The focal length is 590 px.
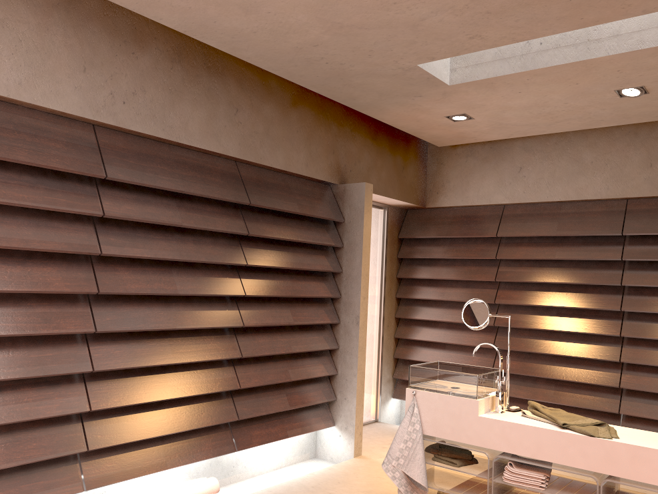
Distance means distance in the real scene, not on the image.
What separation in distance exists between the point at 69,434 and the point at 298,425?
167 cm

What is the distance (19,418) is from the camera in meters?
2.59

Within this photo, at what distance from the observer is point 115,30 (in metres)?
3.05

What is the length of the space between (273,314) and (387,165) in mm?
1844

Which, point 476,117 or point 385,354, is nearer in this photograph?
point 476,117

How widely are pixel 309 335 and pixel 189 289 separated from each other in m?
1.17

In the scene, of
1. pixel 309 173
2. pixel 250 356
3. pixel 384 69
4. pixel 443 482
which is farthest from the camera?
pixel 309 173

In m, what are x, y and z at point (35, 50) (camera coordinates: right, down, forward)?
(-1.35, -0.90, 2.73)

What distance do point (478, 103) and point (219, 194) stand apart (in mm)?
1857

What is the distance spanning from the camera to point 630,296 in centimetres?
442

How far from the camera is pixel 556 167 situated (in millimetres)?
4858

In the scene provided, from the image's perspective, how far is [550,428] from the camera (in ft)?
9.11

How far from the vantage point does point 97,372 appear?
2976mm

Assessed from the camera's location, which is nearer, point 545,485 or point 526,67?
point 545,485

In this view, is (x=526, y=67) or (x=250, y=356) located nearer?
(x=526, y=67)

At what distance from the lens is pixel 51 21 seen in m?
2.79

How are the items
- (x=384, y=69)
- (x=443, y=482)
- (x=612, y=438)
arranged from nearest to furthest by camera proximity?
(x=612, y=438) → (x=443, y=482) → (x=384, y=69)

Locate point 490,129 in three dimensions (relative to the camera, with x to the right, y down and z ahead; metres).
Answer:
(1.26, -0.92, 4.64)

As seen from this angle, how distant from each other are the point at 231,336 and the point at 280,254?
663 mm

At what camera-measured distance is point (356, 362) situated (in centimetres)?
430

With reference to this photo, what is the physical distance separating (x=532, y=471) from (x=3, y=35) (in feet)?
10.3

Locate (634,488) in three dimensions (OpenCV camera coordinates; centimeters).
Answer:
(199, 157, 384)

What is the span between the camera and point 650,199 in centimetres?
448
